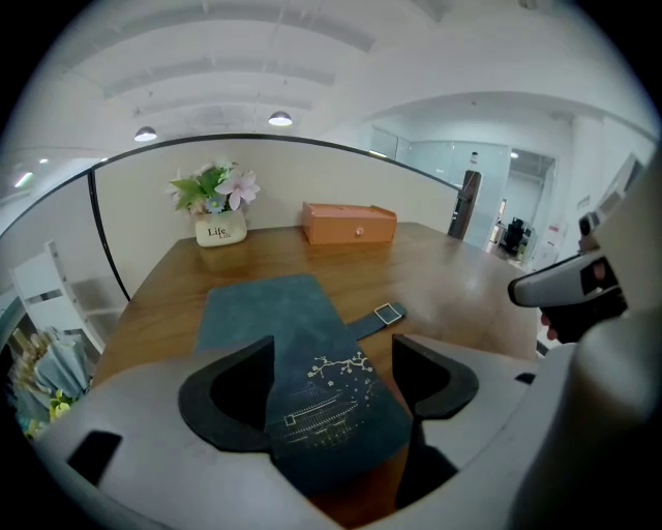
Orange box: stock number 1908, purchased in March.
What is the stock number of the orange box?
The stock number of the orange box is 1908.

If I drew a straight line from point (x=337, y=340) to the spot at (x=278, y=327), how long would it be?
5.7 centimetres

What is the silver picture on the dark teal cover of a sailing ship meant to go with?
It's not a ship; it's a building and a blossoming branch.

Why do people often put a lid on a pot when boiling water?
A lid keeps the heat in, so the water boils faster.

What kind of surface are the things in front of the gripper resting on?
They are resting on a brown wooden table.

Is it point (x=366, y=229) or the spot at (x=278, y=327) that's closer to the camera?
the spot at (x=278, y=327)

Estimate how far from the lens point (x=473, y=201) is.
123.9 centimetres

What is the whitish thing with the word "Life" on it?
A flower pot

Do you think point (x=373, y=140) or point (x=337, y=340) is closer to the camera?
point (x=337, y=340)

